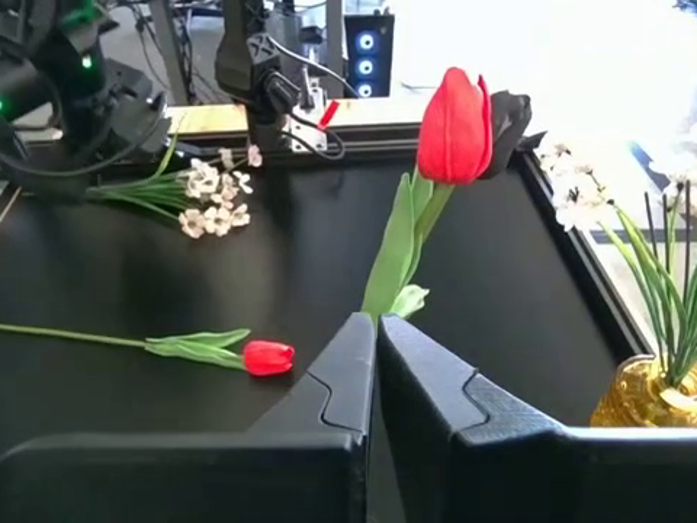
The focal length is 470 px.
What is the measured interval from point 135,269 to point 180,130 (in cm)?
28.2

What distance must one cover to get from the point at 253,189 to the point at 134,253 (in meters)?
0.179

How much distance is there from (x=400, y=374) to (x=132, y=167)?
689 mm

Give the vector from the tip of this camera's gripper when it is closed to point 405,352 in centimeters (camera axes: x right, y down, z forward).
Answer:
(0.2, -0.2, -2.6)

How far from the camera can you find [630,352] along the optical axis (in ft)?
1.536

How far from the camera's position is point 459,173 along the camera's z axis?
198mm

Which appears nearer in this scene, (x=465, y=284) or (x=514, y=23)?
(x=465, y=284)

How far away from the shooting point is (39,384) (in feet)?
1.473

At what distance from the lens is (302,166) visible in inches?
27.20

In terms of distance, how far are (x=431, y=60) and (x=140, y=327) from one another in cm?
276.5

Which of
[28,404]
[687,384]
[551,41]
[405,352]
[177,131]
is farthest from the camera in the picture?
[551,41]

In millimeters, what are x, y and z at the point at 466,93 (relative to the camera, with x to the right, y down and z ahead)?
(46, -66, 185)

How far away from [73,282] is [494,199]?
53.6cm

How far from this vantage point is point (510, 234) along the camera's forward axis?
0.593 meters

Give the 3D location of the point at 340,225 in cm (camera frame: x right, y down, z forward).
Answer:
(-1.0, -4.6, 60.4)

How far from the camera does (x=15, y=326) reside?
1.624 feet

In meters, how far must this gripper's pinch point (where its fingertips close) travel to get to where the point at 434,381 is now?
0.037

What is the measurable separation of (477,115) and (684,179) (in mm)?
180

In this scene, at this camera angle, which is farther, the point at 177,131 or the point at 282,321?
the point at 177,131

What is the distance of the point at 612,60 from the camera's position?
9.238ft

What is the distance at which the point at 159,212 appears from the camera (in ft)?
2.033

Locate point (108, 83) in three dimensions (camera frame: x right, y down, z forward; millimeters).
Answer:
(-232, -172, 447)

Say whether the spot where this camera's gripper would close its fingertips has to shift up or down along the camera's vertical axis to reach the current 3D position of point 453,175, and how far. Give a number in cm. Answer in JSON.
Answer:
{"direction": "up", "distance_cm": 5.4}

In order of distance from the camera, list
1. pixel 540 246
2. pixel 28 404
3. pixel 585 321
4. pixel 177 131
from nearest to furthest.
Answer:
pixel 28 404 → pixel 585 321 → pixel 540 246 → pixel 177 131

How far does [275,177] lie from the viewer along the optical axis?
67.4 cm

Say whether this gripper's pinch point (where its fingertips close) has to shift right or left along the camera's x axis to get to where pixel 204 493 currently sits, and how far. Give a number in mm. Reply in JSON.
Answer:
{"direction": "left", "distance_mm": 19}
